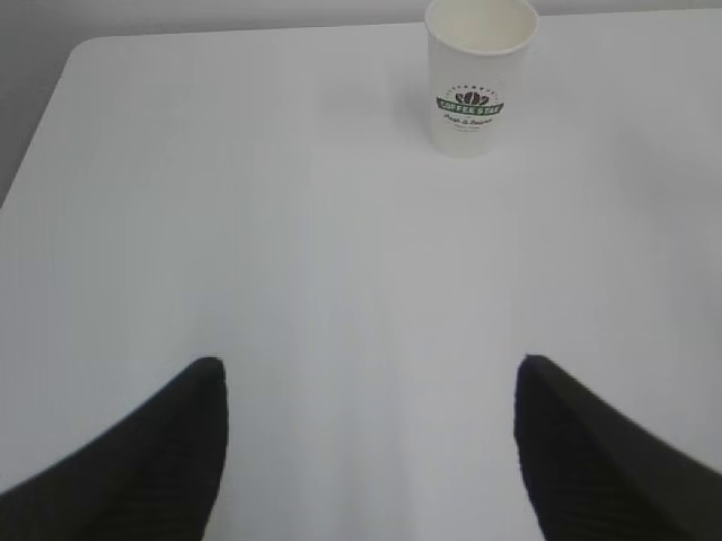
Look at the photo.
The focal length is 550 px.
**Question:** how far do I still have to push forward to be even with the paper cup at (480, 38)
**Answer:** 15.9 inches.

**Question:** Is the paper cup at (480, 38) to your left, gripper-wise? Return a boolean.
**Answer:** False

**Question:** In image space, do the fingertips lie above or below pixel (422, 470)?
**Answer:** Above.

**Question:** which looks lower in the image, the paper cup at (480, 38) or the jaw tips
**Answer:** The jaw tips.

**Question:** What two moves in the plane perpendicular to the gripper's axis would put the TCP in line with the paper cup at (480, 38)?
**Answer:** 3.8 inches to the right / 2.8 inches up.

